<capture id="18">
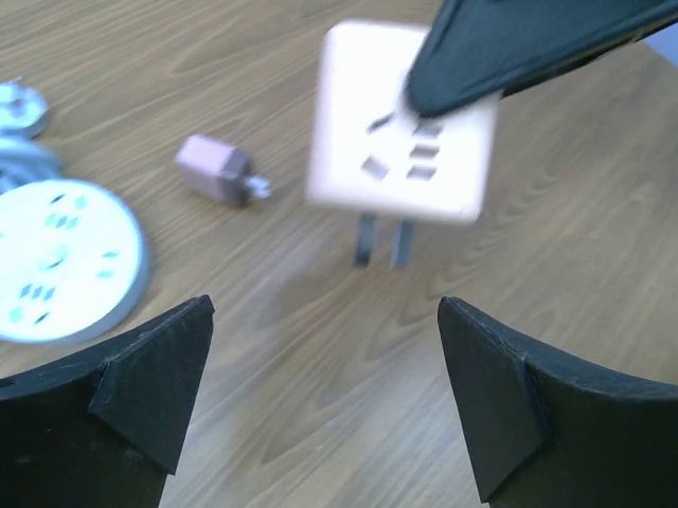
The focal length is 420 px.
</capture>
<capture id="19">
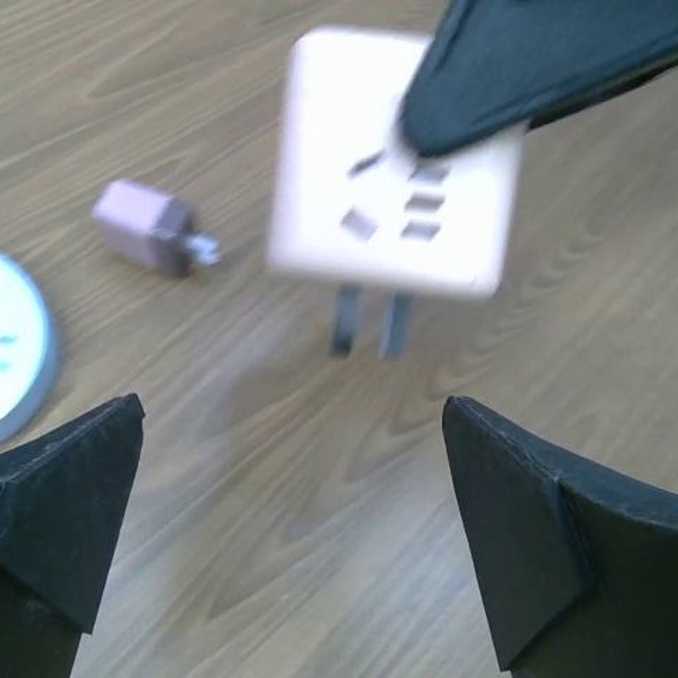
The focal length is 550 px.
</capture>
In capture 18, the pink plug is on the left.
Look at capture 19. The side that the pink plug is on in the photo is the left.
